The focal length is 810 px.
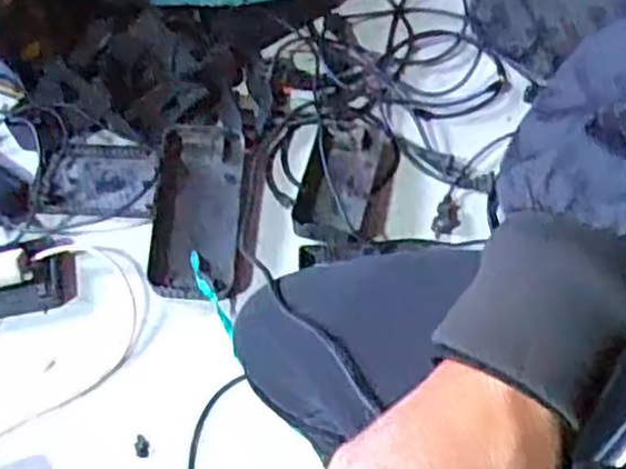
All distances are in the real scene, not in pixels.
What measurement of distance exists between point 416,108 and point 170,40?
1.047 feet

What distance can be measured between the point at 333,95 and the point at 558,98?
67.1 cm

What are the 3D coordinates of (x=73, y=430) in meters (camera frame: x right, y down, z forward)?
(-0.256, 0.210, 0.855)

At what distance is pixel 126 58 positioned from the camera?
3.252 ft

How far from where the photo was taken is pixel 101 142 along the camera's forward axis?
0.994 meters

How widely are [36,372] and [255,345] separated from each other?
0.316 m

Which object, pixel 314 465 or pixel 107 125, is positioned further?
pixel 107 125

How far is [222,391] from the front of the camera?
0.873 meters

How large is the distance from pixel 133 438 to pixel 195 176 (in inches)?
12.85

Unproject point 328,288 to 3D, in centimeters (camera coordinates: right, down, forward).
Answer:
(1.3, 4.5, 67.4)

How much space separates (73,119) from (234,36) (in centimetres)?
22.8

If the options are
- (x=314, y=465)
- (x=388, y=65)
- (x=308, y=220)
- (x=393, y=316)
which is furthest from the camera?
(x=388, y=65)

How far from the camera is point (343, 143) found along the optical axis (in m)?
1.007

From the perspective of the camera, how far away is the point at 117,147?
0.991 m

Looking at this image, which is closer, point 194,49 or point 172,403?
point 172,403

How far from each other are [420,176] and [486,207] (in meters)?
0.087

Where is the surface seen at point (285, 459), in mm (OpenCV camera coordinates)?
(-29, 237, 850)

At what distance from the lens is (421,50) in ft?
3.451

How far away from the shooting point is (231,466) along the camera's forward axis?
2.799ft

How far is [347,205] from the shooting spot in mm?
945

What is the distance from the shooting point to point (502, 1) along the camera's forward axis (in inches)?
38.68

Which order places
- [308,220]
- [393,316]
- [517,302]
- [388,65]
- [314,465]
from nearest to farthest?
1. [517,302]
2. [393,316]
3. [314,465]
4. [308,220]
5. [388,65]
